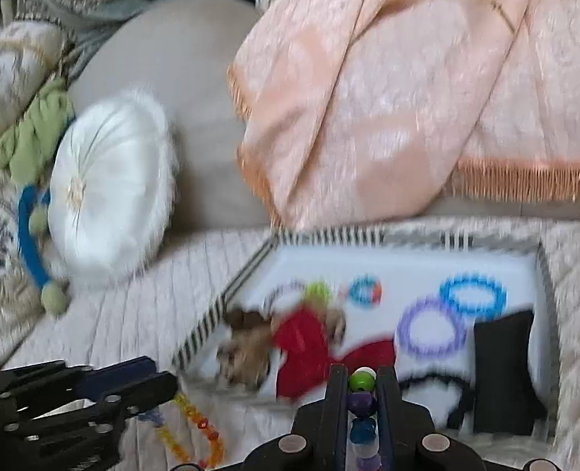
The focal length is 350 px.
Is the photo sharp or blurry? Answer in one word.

Blurry

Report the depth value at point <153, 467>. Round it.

Roughly 10 inches

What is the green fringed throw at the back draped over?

The fringed throw is peach, not green, and it is draped over the back of what looks like a sofa.

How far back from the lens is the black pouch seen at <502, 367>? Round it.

Roughly 8 inches

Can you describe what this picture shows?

A robot gripper is in front of a white tray with a striped rim that holds hair ties, a red bow and other small items, on a sofa with cushions and a peach fringed throw.

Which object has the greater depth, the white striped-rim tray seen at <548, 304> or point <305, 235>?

Point <305, 235>

